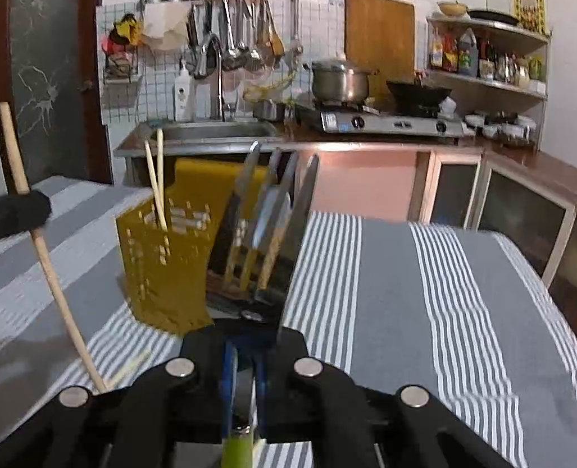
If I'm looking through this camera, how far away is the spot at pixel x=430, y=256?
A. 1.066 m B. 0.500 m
B.
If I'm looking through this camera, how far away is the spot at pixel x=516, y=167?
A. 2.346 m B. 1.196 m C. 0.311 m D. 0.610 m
B.
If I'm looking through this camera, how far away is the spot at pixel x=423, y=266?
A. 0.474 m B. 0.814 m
A.
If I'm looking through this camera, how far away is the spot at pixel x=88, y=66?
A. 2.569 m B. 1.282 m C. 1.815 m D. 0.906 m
B.
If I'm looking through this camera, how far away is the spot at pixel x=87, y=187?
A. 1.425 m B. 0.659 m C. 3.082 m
B.
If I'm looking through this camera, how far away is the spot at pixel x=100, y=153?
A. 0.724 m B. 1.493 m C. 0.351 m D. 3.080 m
B.
